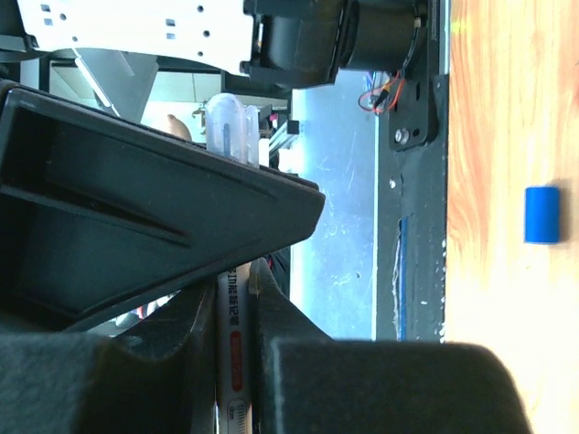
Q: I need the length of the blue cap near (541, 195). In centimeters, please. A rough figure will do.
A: about 3 centimeters
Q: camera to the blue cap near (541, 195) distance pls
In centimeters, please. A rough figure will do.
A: about 21 centimeters
